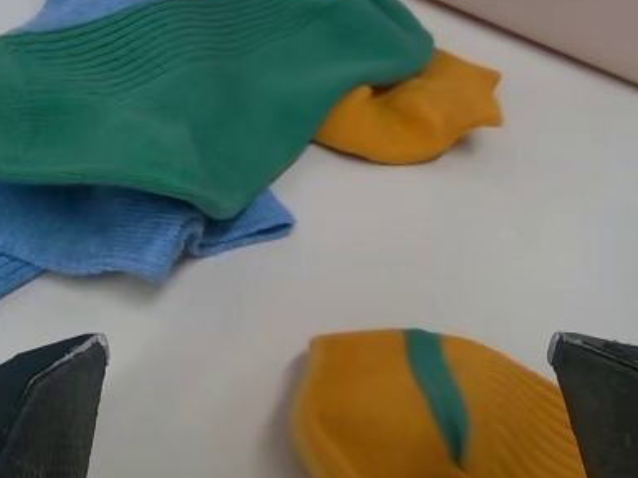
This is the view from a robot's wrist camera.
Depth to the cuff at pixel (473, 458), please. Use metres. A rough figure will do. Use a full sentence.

The z-distance from the camera to the cuff at pixel (473, 458) is 0.13 m.

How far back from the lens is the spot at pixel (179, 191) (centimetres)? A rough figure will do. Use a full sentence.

The distance between the lens and the spot at pixel (179, 191) is 15 cm.

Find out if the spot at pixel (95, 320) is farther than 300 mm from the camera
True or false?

False

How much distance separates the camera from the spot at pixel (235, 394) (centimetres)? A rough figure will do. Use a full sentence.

From the lens, the spot at pixel (235, 394) is about 14 cm away.

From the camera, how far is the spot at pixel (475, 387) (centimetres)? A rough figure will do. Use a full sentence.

The range from the camera to the spot at pixel (475, 387) is 14 cm.

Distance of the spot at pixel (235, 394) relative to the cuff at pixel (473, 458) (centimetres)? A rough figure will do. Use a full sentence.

The vector from the cuff at pixel (473, 458) to the spot at pixel (235, 394) has a length of 5 cm.

